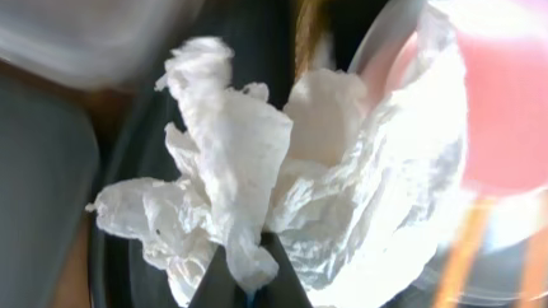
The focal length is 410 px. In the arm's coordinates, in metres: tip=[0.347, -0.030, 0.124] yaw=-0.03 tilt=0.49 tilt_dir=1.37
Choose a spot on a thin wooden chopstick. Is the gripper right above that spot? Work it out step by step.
Thin wooden chopstick: at (464, 250)
Going straight down, the gripper lands at: (232, 171)
Error right in the picture ≈ 0.133 m
Error up in the picture ≈ -0.047 m
Picture right, in the arm's axes = (cos(yaw), sin(yaw)) = (cos(-0.03), sin(-0.03)) = (1.000, -0.030)
Picture up, in the arm's axes = (-sin(yaw), cos(yaw)) = (0.030, 1.000)
Move = error right × picture right + error up × picture up = 0.133 × (1.000, -0.030) + (-0.047) × (0.030, 1.000) = (0.132, -0.051) m
Target = tip + move = (0.347, -0.030) + (0.132, -0.051) = (0.479, -0.081) m
Distance to move = √(0.132² + (-0.051)²) = 0.142 m
Lined up (within 0.02 m)? 0.142 ≥ 0.02, so no
